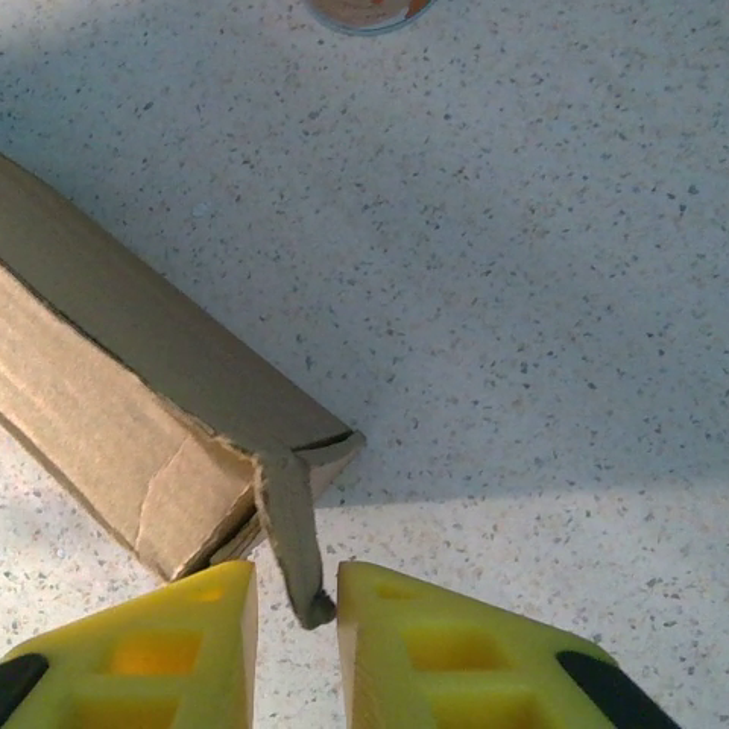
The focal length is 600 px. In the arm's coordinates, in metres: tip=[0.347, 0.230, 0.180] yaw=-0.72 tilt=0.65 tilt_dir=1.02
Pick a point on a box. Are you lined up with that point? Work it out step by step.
Box: at (175, 433)
Spot straight below the gripper: (308, 572)
Error right in the image ≈ -0.027 m
Error up in the image ≈ 0.027 m
Image right, in the arm's axes = (cos(yaw), sin(yaw)) = (cos(-0.72), sin(-0.72)) = (0.752, -0.659)
Image up, in the arm's axes = (-sin(yaw), cos(yaw)) = (0.659, 0.752)
Move = error right * image right + error up * image up = -0.027 * (0.752, -0.659) + 0.027 * (0.659, 0.752) = (-0.003, 0.038) m
Target = tip + move = (0.347, 0.230) + (-0.003, 0.038) = (0.344, 0.268) m
Distance to move = sqrt((-0.003)^2 + 0.038^2) = 0.038 m
Lined up (within 0.02 m)? 0.038 >= 0.02, so no
